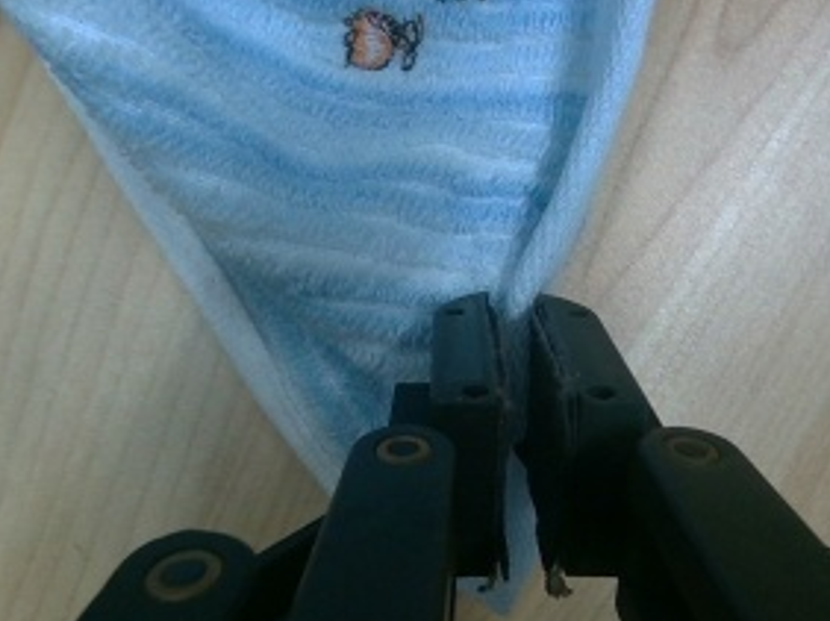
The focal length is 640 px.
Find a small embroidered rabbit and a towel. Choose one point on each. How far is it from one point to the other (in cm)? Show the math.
Small embroidered rabbit: at (384, 36), depth ≈ 9.2 cm
Towel: at (351, 128), depth ≈ 9.5 cm
Gap across the image ≈ 1.3 cm
Depth gap = 9.5 - 9.2 = 0.3 cm
Straight-line distance = √(gap across the image² + depth gap²) = √(1.3² + 0.3²) = 1.3 cm
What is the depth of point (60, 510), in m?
0.122
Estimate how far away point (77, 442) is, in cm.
12.1
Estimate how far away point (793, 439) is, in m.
0.120
